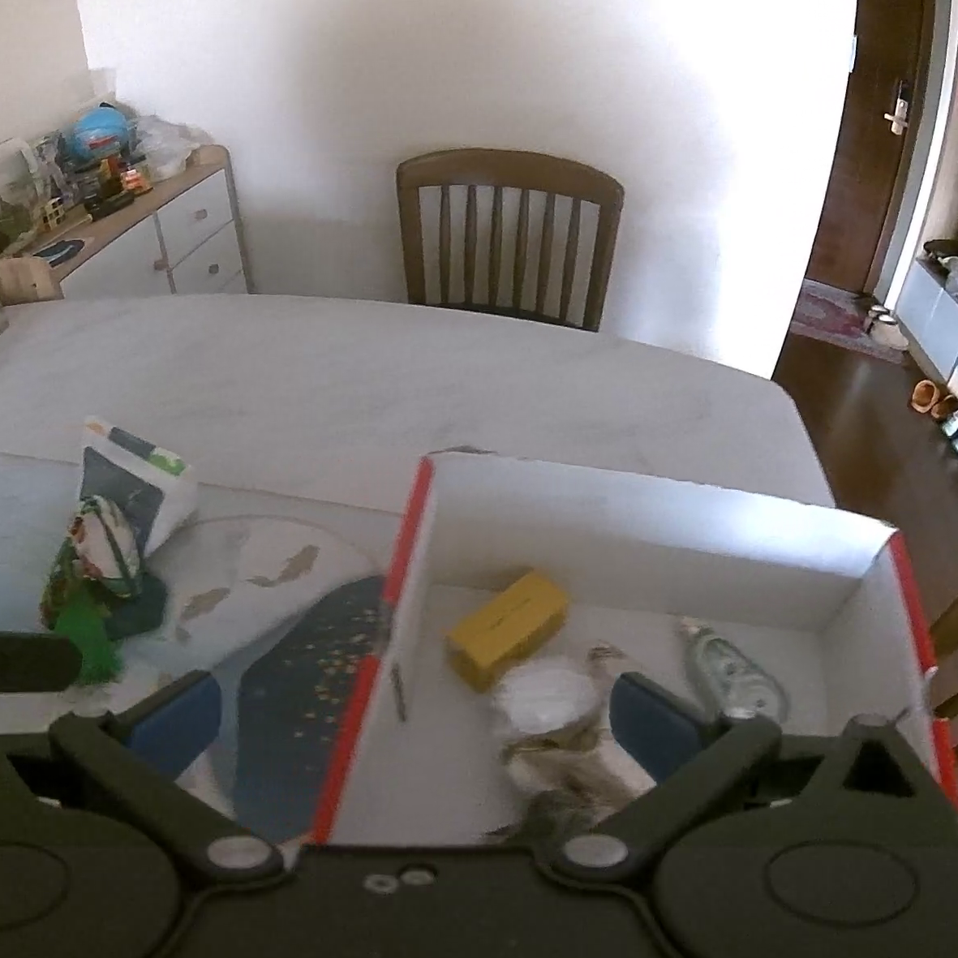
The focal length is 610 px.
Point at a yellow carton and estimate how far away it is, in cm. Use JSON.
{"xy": [510, 629], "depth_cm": 33.0}
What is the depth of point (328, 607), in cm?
38.5
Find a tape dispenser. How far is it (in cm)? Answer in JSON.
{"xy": [733, 674], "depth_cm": 32.4}
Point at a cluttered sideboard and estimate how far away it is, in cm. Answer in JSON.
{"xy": [141, 204], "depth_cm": 95.1}
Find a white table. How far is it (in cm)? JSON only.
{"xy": [352, 374], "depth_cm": 55.0}
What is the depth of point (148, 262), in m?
0.967
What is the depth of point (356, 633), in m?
0.371
